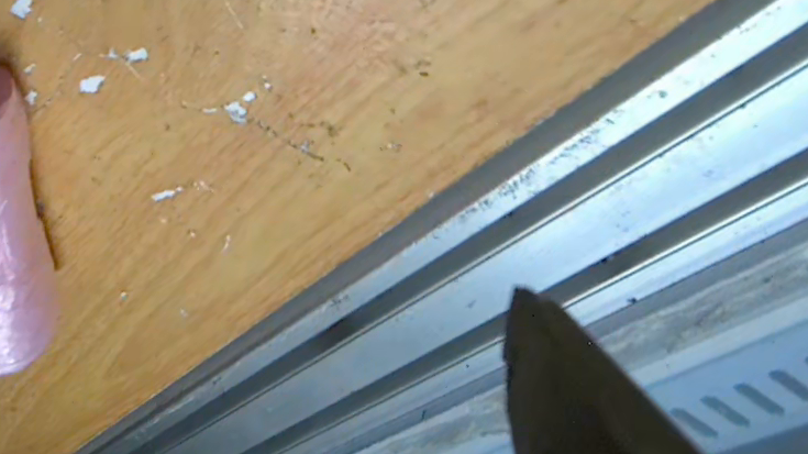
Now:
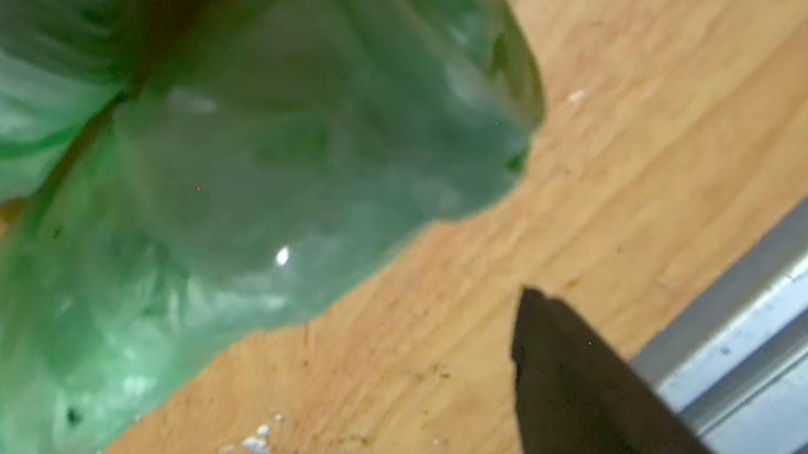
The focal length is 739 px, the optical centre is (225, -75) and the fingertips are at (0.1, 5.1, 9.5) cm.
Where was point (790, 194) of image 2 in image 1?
out of view
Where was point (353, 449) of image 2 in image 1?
[318, 136]
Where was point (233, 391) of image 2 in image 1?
[239, 47]
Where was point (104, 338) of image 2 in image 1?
out of view
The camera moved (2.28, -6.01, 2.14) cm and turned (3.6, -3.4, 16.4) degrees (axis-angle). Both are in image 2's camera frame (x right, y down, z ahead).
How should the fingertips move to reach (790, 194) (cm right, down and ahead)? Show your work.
Same point in image 1: out of view, so can't triangulate
Depth by eye ≈ 12.3 cm
Right of the camera ≈ 9.4 cm
Down from the camera ≈ 4.2 cm
Offset = (right, down, depth) − fingertips = (9.4, 4.2, 12.3) − (0.1, 5.1, 9.5) = (9.3, -0.9, 2.8) cm
Is that point where the fingertips would close? no
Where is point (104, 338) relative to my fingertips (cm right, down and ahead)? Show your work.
Same point in image 1: out of view, so can't triangulate
Depth by eye ≈ 9.4 cm
Right of the camera ≈ -1.5 cm
Down from the camera ≈ 4.9 cm
Offset = (right, down, depth) − fingertips = (-1.5, 4.9, 9.4) − (0.1, 5.1, 9.5) = (-1.6, -0.2, -0.1) cm
Is that point where the fingertips would close? yes
